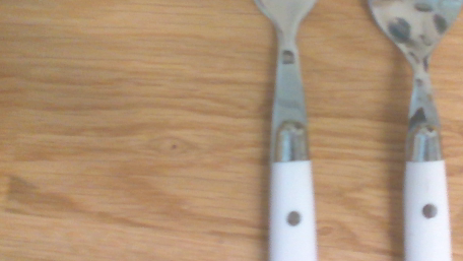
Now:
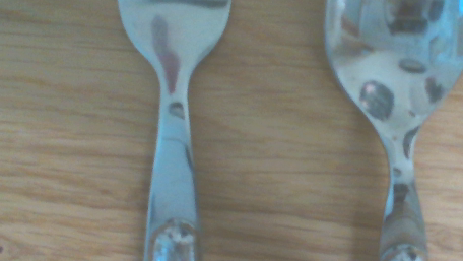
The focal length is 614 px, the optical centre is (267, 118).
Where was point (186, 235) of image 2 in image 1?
[299, 128]
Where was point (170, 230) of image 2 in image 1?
[288, 126]
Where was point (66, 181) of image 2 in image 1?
[217, 100]
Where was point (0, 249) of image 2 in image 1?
[174, 146]
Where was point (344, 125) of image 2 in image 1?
[397, 58]
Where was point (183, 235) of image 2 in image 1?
[297, 128]
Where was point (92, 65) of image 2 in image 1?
[231, 24]
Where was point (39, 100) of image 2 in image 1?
[197, 48]
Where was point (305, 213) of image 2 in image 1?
[372, 117]
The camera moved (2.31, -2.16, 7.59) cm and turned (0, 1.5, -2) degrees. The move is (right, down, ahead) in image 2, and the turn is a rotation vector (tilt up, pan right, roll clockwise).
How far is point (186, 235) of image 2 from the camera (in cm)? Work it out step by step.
Same point in image 1: (299, 128)
Lens distortion: small
Without the rotation = (299, 128) rotated by (0, -1.5, 2) degrees = (283, 129)
Disparity in y = 129 - 235 = -106 px
Pixels from centre = 129 - 118 = 11 px
Depth = (focal length * move down - pixels from centre * move ahead) / disparity = (614 * (-2.16) - 11 * 7.59) / (-106) = (-1326.24 - 83.49) / (-106) = -1409.73 / (-106) = 13.3 cm
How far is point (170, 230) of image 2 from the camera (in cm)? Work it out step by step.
Same point in image 1: (288, 126)
Lens distortion: small
Without the rotation = (288, 126) rotated by (0, -1.5, 2) degrees = (272, 126)
Disparity in y = 126 - 230 = -104 px
Pixels from centre = 126 - 118 = 8 px
Depth = (focal length * move down - pixels from centre * move ahead) / disparity = (614 * (-2.16) - 8 * 7.59) / (-104) = (-1326.24 - 60.72) / (-104) = -1386.96 / (-104) = 13.3 cm
